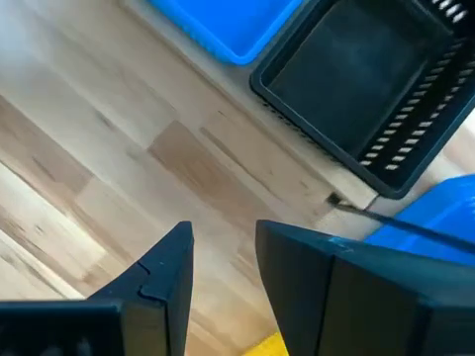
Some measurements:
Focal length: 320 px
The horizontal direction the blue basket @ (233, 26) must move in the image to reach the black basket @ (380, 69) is right.
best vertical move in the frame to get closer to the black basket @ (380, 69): up
